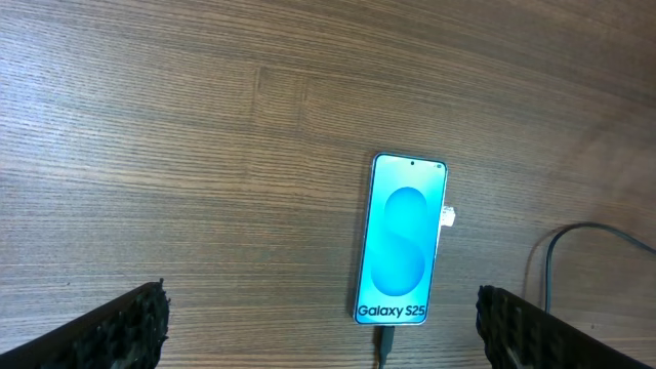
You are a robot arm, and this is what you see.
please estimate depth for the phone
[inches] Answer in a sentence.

I'd estimate 11.1 in.

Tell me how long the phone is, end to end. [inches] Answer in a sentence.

I'd guess 5.7 in.

